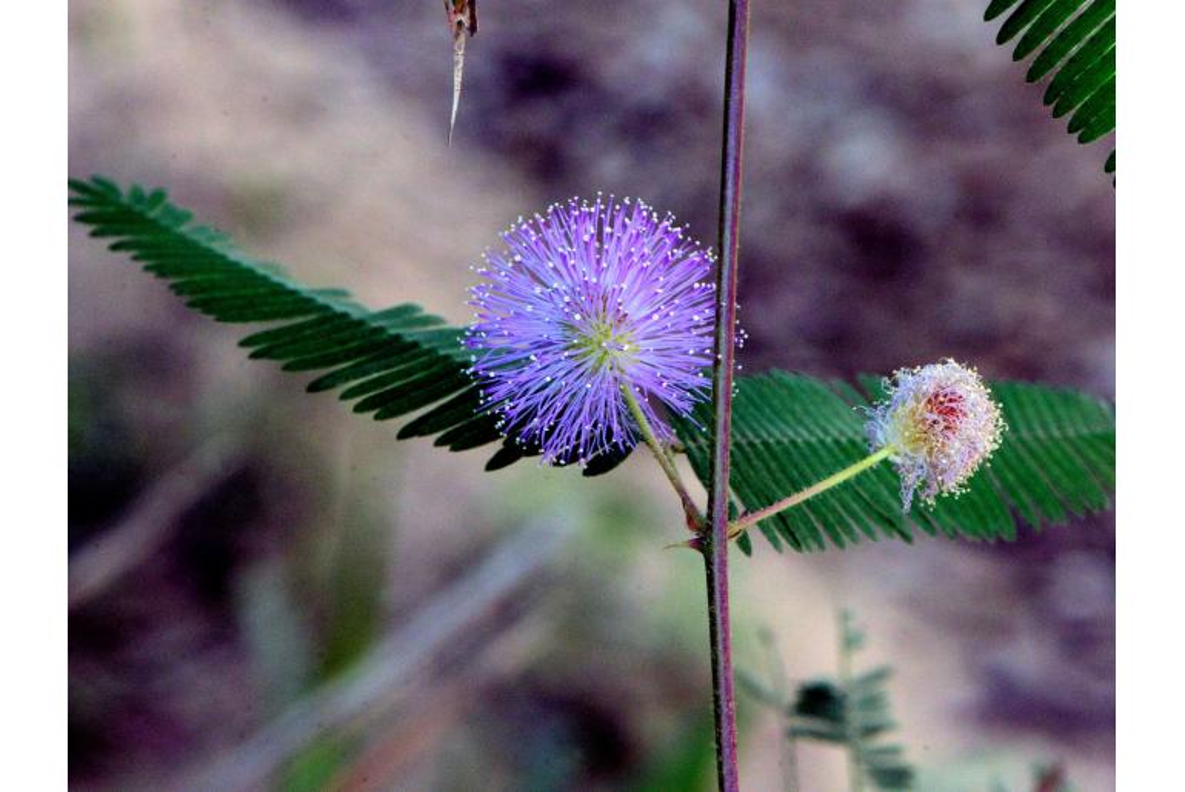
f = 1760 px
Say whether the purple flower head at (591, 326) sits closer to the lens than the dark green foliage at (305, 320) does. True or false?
True.

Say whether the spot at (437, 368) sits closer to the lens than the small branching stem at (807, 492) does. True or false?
False.

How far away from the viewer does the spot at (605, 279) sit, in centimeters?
~13.0 cm.

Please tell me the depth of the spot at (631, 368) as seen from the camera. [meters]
~0.130 m.

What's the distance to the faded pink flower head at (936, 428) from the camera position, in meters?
~0.128 m.

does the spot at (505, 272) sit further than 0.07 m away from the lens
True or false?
True.

